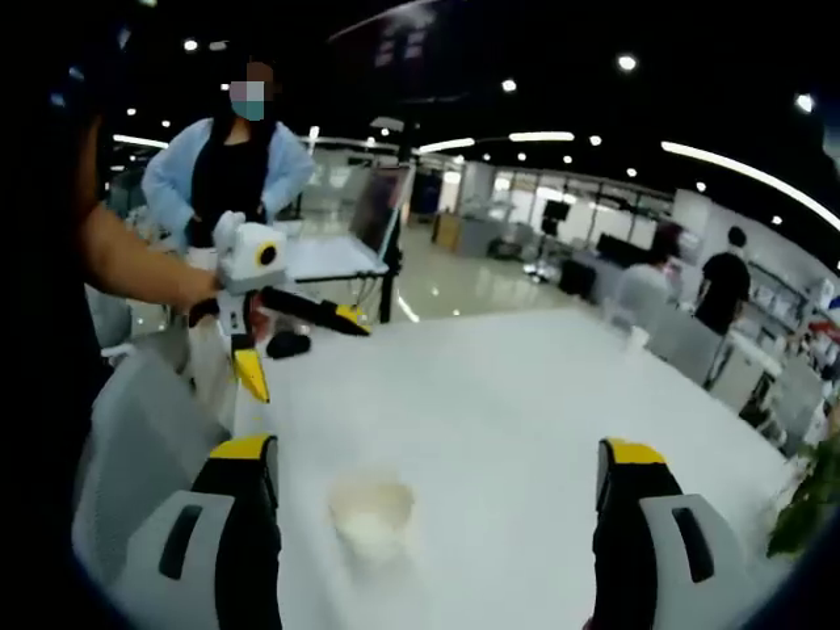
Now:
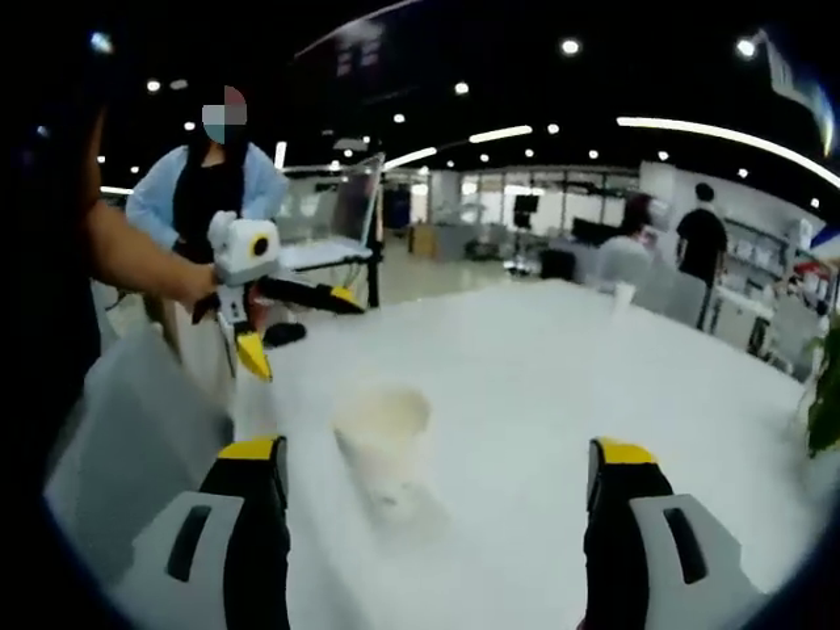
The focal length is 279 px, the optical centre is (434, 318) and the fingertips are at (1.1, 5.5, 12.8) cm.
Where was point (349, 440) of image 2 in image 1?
[340, 527]
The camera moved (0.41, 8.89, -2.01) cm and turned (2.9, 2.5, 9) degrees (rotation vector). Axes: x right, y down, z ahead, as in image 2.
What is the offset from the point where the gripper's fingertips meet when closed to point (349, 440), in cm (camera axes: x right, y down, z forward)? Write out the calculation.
Match in image 1: (340, 527)
Lens distortion: too large to triangulate
Depth ≈ 16.3 cm
Right of the camera ≈ -5.5 cm
Down from the camera ≈ 8.0 cm
From the fingertips = (right, down, depth) - fingertips = (-5.5, 8.0, 16.3) - (1.1, 5.5, 12.8) = (-6.6, 2.5, 3.5) cm
Between the fingers? no
